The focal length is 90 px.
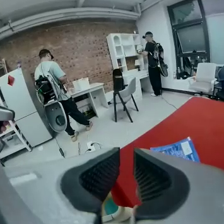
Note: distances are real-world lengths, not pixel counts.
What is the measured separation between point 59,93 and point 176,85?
286.1 cm

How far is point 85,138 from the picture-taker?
1.717 metres

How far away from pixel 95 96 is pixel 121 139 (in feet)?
4.954

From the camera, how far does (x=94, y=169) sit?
78 millimetres

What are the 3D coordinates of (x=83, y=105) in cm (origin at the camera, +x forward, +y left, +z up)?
(246.7, 74.1, 15.7)

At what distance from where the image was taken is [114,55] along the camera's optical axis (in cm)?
225.3

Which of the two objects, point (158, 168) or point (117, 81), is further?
point (117, 81)

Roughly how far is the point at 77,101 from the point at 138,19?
127.77 inches

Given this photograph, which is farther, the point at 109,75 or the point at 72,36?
the point at 109,75

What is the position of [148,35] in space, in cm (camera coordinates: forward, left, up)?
(179.2, -85.6, 189.9)

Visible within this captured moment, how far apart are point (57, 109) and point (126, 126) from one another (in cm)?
118.7

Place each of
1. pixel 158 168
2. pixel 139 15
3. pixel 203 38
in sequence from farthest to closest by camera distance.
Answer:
pixel 139 15 → pixel 203 38 → pixel 158 168

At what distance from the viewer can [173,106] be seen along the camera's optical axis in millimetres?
1784

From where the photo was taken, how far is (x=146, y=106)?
85.01 inches

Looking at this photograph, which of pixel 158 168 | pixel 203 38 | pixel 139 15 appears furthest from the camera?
pixel 139 15

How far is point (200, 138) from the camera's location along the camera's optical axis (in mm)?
226

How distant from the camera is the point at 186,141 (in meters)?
0.212

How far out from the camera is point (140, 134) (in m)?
1.422

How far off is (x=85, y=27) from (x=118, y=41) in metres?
0.962

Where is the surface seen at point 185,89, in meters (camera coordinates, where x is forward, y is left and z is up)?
(2.118, -2.011, 0.582)

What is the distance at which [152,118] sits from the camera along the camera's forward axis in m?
1.668

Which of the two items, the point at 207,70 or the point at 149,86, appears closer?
the point at 207,70

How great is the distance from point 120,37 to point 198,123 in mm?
2760
